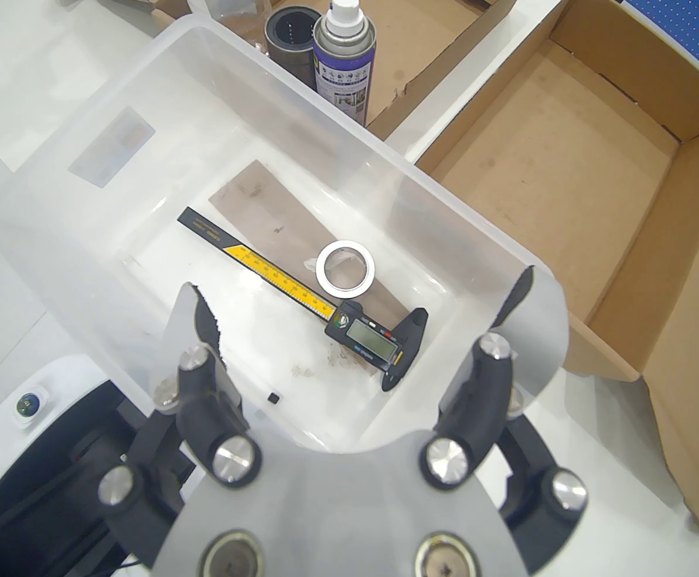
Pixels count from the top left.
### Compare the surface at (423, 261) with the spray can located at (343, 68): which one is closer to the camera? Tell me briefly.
The spray can located at (343, 68).

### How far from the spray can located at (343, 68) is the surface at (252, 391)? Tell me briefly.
Approximately 25.1 cm.

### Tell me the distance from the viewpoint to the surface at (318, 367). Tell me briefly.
I'd say 23.6 cm.

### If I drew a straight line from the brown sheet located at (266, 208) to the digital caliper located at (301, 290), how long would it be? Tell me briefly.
Roughly 8.4 cm in a straight line.

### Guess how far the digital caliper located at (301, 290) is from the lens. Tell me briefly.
The depth is 23.4 cm.

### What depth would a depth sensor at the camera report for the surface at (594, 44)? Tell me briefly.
The camera is 26.8 cm from the surface at (594, 44).

